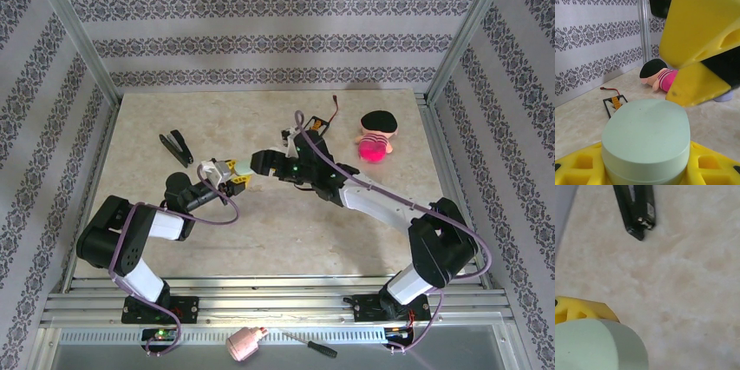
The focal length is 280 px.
The spot at x=626, y=194 has a depth from the camera of 42.8cm.
Straight-line distance, the spot at x=626, y=194 to the spot at x=561, y=361: 34.9cm.
As for the spot at x=620, y=203 and the case located at x=590, y=367, the farther away is the spot at x=620, y=203.
Given the spot at x=672, y=210 and the spot at x=673, y=349, the farther one from the lens is the spot at x=672, y=210.
In camera coordinates, the spot at x=561, y=361 has a depth of 12.0cm.
The estimated depth of the spot at x=570, y=343 from the camera is 11.9cm.
